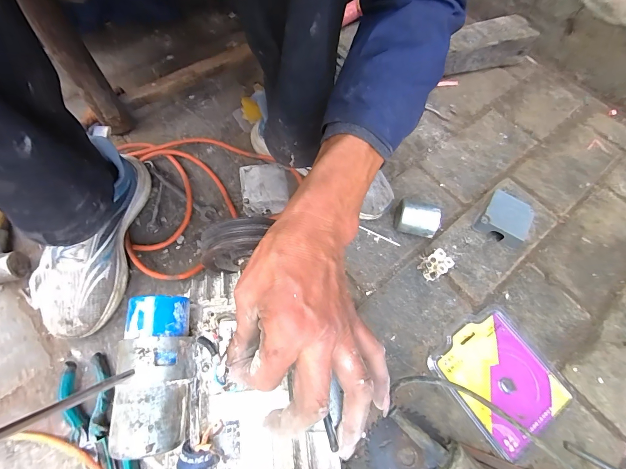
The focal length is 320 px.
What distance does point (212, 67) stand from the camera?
61.7 cm

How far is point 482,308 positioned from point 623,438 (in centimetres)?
23.1

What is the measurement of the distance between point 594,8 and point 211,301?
0.910m

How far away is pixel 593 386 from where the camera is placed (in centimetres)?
45.2

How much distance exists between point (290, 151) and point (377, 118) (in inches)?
5.87

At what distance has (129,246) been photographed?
0.482 metres

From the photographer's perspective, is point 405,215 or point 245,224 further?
point 405,215

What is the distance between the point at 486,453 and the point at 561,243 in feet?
1.174

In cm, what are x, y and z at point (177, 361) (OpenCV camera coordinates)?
(-10.8, 10.1, 25.8)

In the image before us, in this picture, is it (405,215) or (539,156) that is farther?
(539,156)

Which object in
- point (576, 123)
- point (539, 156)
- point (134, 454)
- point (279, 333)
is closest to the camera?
point (279, 333)

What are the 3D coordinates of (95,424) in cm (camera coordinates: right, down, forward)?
(-26.5, 23.1, 39.2)

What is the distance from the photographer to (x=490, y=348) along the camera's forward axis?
46.1 cm

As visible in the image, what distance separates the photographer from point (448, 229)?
0.547m

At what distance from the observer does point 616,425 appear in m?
0.434

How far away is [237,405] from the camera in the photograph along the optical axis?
27.0 cm

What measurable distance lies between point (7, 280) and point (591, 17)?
114.9 centimetres

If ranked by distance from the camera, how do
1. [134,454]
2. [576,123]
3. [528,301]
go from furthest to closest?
[576,123], [528,301], [134,454]

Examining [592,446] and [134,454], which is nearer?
[134,454]

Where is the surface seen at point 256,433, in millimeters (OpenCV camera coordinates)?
(-46, 163, 264)

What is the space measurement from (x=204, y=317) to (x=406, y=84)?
0.861 feet

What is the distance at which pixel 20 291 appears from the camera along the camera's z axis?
47.0 cm

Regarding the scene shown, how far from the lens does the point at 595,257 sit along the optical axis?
1.744ft
